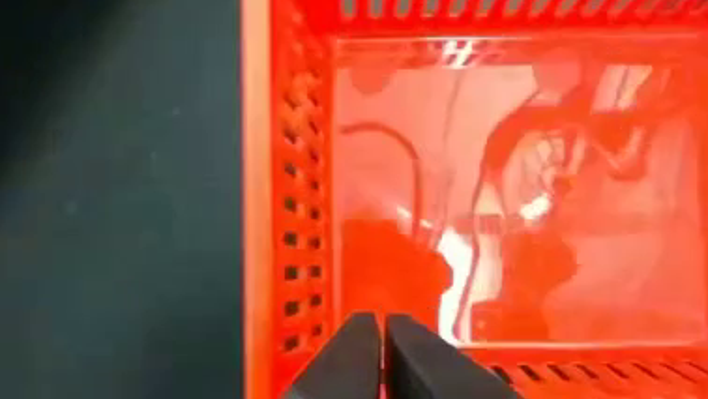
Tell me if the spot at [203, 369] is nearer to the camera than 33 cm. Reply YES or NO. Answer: YES
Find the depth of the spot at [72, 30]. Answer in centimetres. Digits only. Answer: 16.2
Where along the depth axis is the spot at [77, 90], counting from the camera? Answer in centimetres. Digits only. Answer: 16.1
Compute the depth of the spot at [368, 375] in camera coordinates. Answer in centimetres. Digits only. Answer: 7.8
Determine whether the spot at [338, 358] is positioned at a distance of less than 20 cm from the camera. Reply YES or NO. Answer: YES
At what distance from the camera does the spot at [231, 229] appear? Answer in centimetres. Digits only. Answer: 15.8
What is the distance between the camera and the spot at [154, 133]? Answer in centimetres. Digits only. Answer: 16.0
